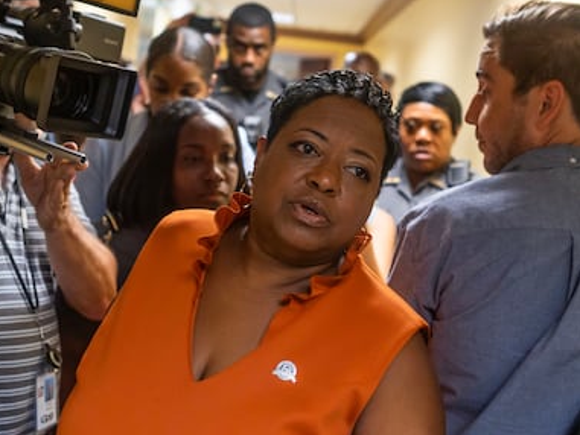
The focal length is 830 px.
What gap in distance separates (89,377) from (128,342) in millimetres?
74

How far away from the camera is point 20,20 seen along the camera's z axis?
118cm

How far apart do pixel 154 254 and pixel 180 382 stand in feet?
0.79

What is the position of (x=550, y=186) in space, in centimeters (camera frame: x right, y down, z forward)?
(40, -5, 127)

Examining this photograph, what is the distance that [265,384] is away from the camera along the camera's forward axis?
3.30 ft

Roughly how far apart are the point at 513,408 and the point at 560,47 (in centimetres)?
55

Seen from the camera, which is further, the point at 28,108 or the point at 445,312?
the point at 445,312

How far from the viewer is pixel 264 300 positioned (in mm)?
1121

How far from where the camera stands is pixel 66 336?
65.0 inches

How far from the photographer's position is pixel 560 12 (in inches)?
50.4

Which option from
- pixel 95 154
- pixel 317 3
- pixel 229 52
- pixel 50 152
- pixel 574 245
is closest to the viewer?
pixel 50 152

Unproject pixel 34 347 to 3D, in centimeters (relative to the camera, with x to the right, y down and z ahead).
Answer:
(-42, 22, 137)

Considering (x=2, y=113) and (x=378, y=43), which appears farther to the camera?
(x=378, y=43)

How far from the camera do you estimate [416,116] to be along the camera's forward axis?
286 cm

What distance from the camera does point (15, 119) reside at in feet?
3.97

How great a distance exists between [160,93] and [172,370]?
1520 mm

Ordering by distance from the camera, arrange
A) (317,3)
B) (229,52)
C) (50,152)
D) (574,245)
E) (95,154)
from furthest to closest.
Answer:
1. (317,3)
2. (229,52)
3. (95,154)
4. (574,245)
5. (50,152)

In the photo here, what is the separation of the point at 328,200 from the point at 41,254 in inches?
24.1

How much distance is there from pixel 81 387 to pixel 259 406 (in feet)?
0.90

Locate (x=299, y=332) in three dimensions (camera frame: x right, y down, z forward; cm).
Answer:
(1, 14, 104)

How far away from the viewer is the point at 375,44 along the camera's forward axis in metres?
8.74

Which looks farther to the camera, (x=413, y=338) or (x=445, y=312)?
(x=445, y=312)

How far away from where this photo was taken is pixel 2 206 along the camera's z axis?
137 centimetres
